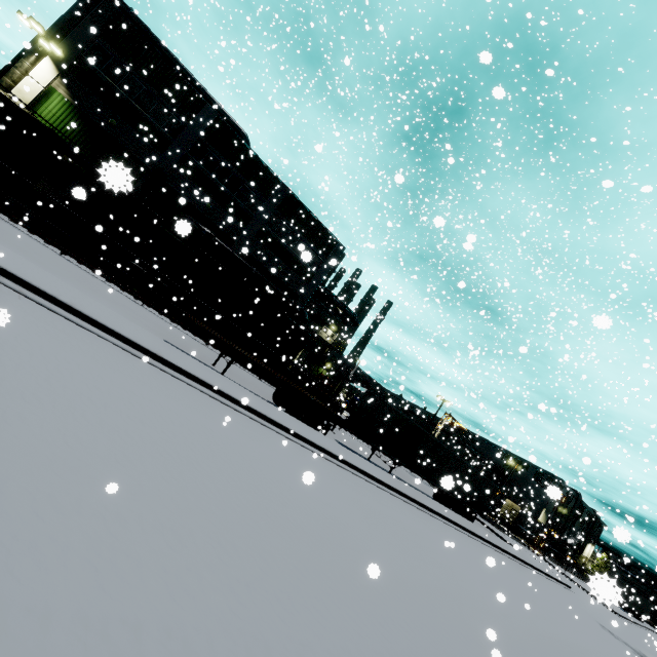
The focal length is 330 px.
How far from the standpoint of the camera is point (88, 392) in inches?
216

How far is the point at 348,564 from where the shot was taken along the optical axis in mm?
5828

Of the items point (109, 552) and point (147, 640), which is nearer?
point (147, 640)

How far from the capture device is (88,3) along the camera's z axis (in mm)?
22406

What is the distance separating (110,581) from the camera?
2.72 metres

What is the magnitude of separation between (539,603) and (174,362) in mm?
18021

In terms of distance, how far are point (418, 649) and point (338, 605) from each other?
4.86ft

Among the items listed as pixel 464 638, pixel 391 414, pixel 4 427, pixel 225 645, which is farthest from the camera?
pixel 391 414

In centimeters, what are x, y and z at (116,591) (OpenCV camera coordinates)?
(-173, 214, 268)

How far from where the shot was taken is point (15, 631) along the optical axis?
2035 mm

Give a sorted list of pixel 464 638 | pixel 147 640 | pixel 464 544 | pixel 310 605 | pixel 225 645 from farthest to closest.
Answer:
pixel 464 544, pixel 464 638, pixel 310 605, pixel 225 645, pixel 147 640

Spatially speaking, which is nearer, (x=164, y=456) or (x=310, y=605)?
(x=310, y=605)

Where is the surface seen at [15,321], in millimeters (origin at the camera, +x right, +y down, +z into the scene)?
(-5903, -126, 6203)

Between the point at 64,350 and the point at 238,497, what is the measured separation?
4.47 meters

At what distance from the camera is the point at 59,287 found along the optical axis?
9523mm

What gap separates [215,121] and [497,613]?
33.2 metres

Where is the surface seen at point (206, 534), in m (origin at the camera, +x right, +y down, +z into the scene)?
(-1.50, 2.54, 4.06)

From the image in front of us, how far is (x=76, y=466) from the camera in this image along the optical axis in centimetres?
370

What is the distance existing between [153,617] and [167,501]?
5.36 ft

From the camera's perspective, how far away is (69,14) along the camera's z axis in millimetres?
22047

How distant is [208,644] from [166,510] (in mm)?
1611

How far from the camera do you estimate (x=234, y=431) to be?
8.67 meters
